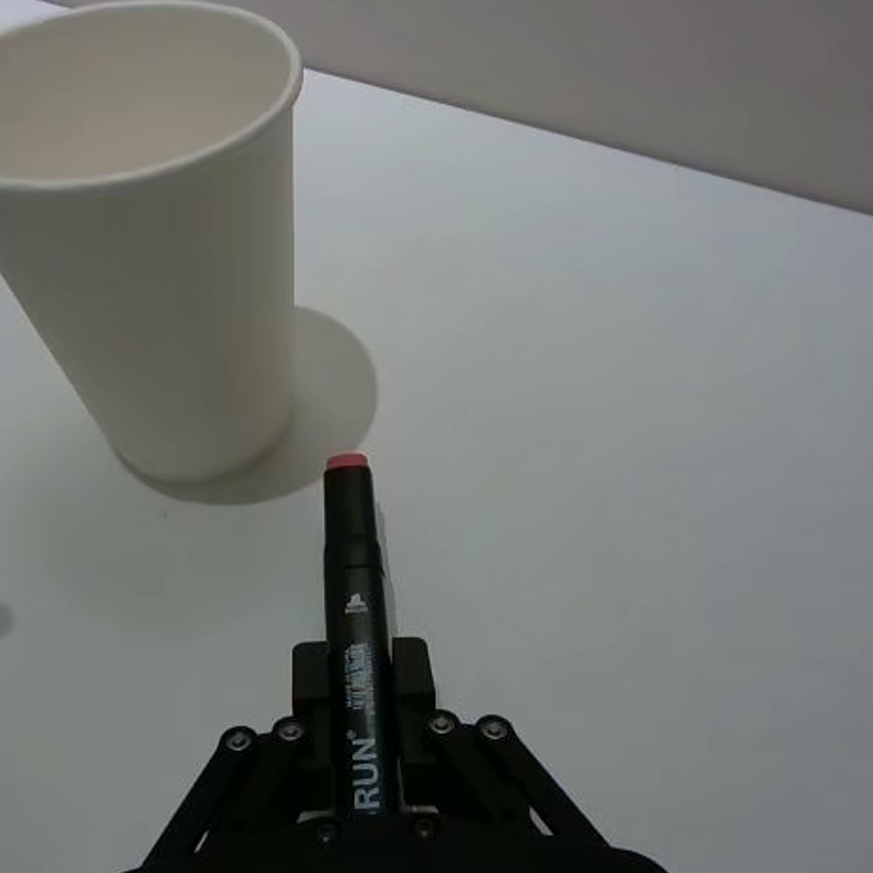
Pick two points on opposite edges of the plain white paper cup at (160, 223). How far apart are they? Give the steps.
Actual size ≈ 8.2 cm
Edges: (27, 315), (293, 132)
Size in the image = sqrt((293 - 27)^2 + (315 - 132)^2) = 323 px
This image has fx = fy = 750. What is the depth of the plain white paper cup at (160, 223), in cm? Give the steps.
Distance = focal length * actual size / size in the image = 750 * 8.2 / 323 = 19.0 cm
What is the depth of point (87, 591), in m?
0.23
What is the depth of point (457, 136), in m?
0.36
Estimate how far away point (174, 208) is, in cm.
16.3
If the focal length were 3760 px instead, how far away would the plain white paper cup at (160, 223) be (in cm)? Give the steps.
Distance = focal length * actual size / size in the image = 3760 * 8.2 / 323 = 95.5 cm
